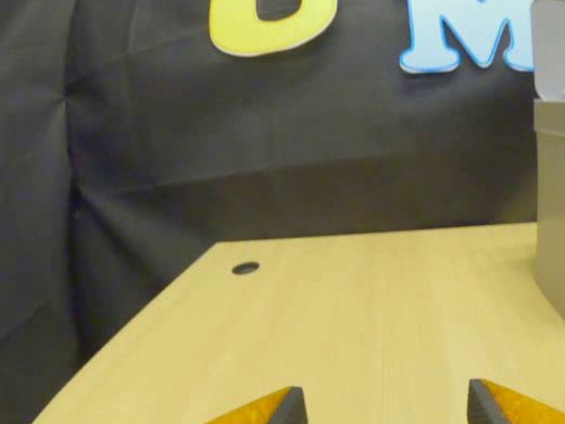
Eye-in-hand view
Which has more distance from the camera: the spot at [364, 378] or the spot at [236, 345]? spot at [236, 345]
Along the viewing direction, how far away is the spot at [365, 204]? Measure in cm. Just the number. 73.4
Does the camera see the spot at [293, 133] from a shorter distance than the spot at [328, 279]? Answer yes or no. No.
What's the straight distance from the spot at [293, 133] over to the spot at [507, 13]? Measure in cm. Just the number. 55.0
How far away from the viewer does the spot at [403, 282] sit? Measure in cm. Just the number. 48.8
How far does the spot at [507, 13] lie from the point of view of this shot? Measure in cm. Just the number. 50.0
